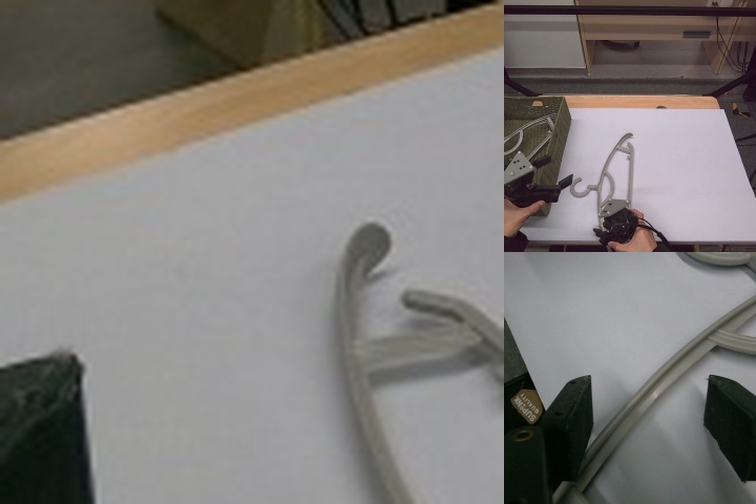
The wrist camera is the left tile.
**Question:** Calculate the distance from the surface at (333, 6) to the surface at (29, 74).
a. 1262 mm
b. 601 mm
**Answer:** b.

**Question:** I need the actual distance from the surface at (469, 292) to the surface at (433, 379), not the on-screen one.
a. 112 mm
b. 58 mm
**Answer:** b.

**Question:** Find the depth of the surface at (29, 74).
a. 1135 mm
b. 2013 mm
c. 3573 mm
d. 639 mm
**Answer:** b.

